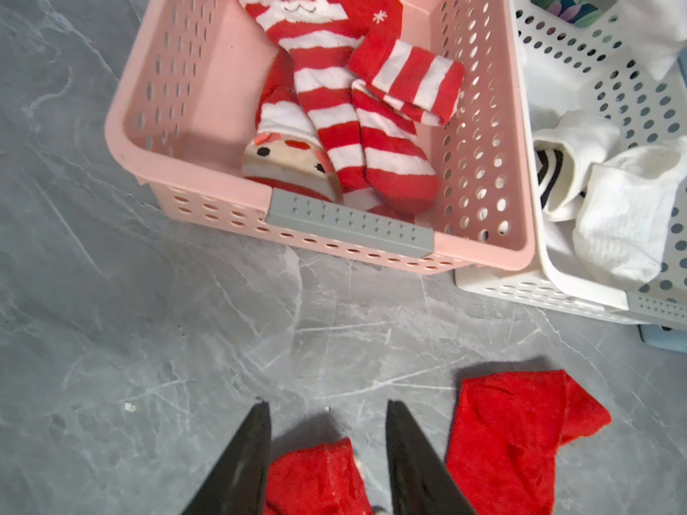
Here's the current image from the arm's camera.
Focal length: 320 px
Tell me which way the pink basket at <180, 117> should move sideways to be centred in the frame.
Answer:
Right.
Tell me if the gripper is on the right or left side of the fuzzy red fabric sock at <523, 414> as shown in the photo.
Answer:
Left.
Tell me if the fuzzy red fabric sock at <523, 414> is up or down from the pink basket at <180, 117> in this photo.
Answer:
Down.
